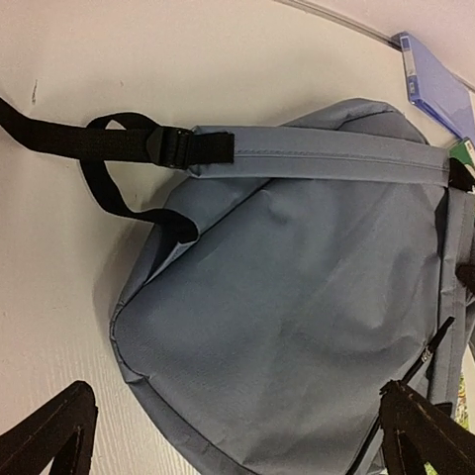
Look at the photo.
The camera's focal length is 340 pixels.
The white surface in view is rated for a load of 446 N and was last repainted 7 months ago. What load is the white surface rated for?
The white surface is rated for a load of 446 N.
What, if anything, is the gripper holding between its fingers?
Nothing
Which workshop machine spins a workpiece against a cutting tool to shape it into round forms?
A lathe
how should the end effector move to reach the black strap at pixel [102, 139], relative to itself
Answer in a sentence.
For the jaws to reach the black strap at pixel [102, 139], they need to travel 4.3 in left, 1.8 in up and 7.6 in forward.
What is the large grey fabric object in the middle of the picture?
Backpack
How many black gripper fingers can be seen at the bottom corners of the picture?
Two
